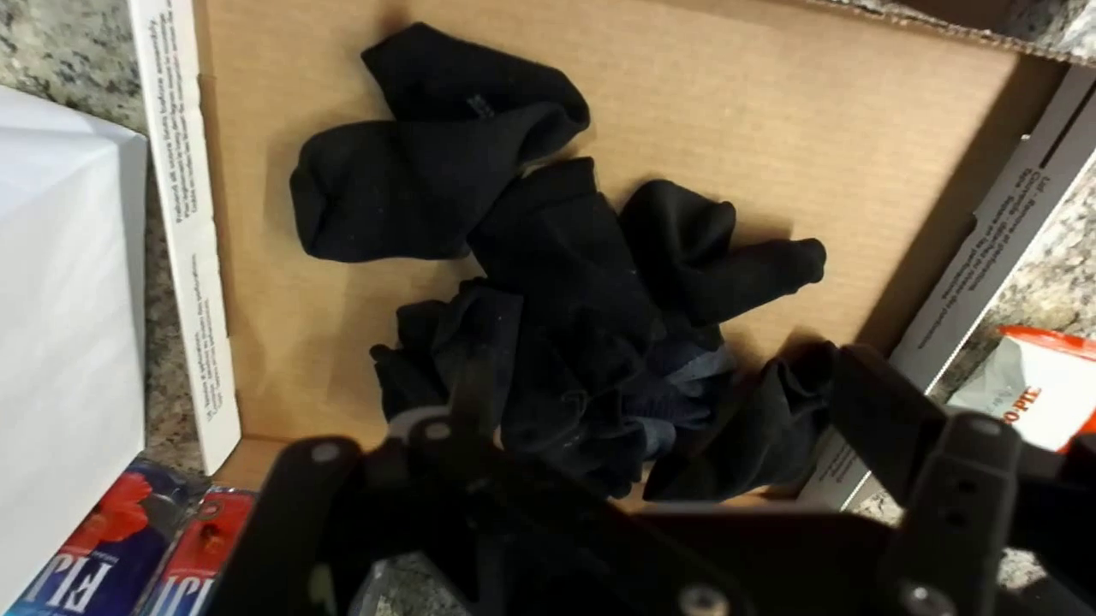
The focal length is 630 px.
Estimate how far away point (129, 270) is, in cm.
33.0
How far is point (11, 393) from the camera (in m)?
0.269
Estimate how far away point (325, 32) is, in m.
0.275
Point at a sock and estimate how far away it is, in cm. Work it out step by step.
Location: (709, 281)
Opposite edges: (690, 319), (734, 214)
Apparent size = √((734 - 690)² + (319 - 214)²) = 114 px
Actual size ≈ 5.7 cm
Distance from the camera = focal length · actual size / apparent size = 630 · 5.7 / 114 = 31.5 cm
